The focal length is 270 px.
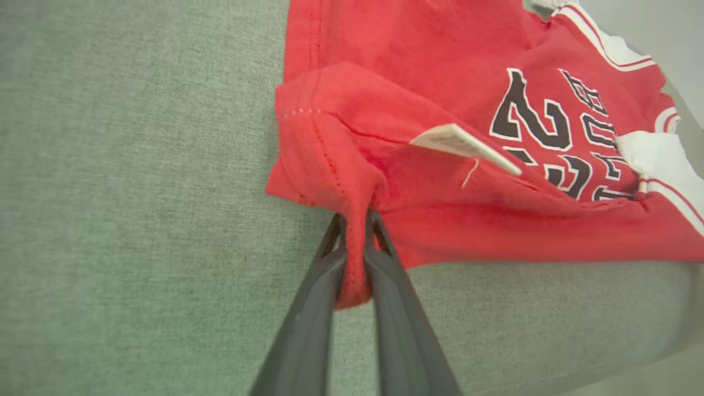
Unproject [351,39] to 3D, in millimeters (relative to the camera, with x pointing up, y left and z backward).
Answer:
(76, -1, -134)

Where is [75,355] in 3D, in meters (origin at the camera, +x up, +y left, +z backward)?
(-0.055, 0.090, -0.084)

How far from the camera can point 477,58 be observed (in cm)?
17.1

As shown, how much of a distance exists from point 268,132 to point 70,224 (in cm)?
7.5

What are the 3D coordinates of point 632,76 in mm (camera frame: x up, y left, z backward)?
(111, -277, -246)

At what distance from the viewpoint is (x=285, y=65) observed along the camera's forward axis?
0.128 metres

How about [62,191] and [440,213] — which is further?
[440,213]

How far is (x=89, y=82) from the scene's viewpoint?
10.0 centimetres

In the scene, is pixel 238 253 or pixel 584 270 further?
pixel 584 270

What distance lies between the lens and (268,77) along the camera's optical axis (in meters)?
0.124

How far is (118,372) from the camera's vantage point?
0.087m

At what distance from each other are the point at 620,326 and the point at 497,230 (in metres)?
0.131

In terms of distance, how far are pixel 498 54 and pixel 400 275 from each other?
0.180 meters

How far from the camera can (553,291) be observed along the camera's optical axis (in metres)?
0.156

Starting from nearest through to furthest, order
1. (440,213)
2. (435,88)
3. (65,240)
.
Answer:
(65,240) → (440,213) → (435,88)

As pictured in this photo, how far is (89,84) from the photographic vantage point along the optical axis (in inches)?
3.92

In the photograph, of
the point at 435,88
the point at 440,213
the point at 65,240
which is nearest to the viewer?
the point at 65,240

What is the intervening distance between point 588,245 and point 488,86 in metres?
0.113

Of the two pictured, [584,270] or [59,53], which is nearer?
[59,53]

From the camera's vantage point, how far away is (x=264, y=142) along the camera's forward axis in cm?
11.5

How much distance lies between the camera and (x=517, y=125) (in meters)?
0.165

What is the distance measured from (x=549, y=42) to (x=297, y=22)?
0.645 ft

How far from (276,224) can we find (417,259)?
67mm
